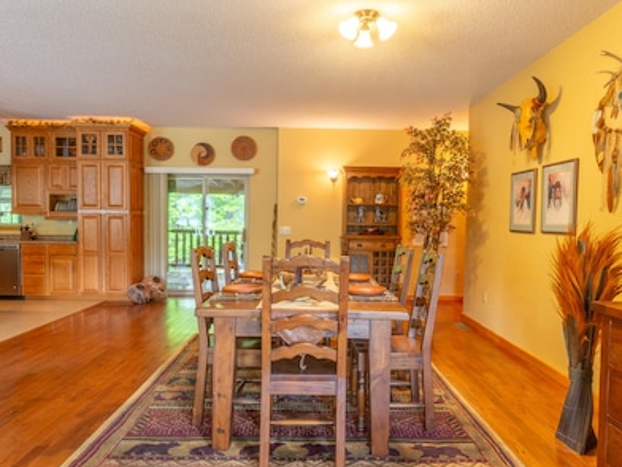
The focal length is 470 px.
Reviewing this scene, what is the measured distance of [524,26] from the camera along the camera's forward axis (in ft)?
11.0

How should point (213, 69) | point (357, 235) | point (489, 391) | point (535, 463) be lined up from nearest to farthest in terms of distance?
point (535, 463), point (489, 391), point (213, 69), point (357, 235)

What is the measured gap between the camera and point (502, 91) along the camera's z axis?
480 centimetres

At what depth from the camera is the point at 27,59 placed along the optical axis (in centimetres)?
426

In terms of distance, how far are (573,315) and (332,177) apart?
4.82 m

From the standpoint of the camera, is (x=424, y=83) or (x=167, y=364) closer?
(x=167, y=364)

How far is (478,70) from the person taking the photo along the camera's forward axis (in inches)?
171

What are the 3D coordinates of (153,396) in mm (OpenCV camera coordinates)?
(-1094, 1132, 3245)

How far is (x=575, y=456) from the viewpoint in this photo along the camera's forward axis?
2448 mm

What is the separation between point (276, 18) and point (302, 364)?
236cm

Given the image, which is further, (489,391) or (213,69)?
(213,69)

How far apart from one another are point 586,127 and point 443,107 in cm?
257

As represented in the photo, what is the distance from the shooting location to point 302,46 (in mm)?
3831

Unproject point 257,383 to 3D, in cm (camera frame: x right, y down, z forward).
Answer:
(-37, 106, 330)

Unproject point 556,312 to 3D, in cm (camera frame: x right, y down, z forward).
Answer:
(191, 61, 361)

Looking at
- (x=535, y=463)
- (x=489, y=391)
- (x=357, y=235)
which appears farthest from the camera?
(x=357, y=235)

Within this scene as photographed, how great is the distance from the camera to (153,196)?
7.50m

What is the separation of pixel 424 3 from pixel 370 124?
12.3 feet

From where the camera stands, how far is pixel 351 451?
246 cm

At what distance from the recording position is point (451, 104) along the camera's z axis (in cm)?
559

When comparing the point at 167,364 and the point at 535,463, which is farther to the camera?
the point at 167,364

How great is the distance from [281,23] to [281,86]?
162 cm

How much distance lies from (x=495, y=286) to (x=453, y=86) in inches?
83.2
